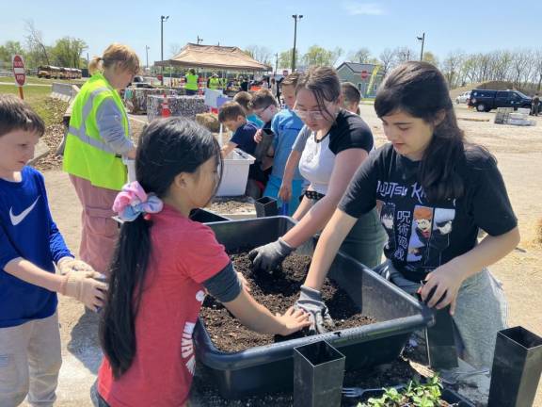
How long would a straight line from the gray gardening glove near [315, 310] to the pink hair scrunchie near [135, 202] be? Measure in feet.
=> 1.9
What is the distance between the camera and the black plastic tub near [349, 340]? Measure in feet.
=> 5.1
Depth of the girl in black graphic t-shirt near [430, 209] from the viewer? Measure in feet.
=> 6.1
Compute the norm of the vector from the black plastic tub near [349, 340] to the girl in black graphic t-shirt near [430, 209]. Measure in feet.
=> 1.6
